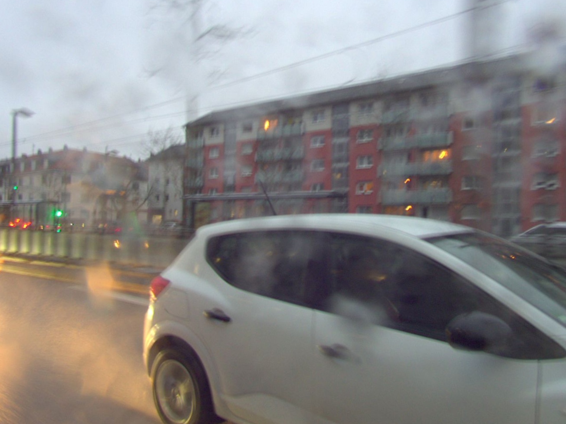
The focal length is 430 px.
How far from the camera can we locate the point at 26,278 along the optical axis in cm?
1030

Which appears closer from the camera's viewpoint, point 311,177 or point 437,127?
point 437,127

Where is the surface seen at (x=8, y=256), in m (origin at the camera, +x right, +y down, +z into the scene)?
(-8.25, 1.30, 13.08)

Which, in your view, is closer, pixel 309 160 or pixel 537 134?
pixel 537 134

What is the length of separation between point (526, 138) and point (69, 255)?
36721 mm

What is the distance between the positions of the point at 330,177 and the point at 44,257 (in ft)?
122

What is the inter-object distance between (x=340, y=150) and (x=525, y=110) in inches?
746

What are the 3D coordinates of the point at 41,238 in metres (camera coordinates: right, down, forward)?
(-6.88, 0.73, 12.35)

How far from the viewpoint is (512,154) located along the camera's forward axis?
3697 cm

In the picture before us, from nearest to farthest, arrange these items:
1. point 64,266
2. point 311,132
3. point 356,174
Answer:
point 64,266 < point 356,174 < point 311,132

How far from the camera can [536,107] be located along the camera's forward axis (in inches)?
1417

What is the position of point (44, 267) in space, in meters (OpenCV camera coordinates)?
(-6.04, 1.37, 10.98)

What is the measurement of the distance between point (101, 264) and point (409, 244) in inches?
372

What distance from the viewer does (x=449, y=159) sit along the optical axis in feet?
130

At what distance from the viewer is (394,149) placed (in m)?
44.0

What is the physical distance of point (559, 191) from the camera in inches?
1372

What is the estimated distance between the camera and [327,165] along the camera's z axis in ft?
155

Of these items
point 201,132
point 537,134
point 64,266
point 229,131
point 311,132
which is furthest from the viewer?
point 201,132

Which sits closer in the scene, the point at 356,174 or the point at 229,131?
the point at 356,174

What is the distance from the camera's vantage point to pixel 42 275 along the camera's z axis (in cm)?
1052

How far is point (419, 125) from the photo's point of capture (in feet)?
140

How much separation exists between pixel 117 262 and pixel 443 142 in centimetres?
3602

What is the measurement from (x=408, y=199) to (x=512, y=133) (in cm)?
1209
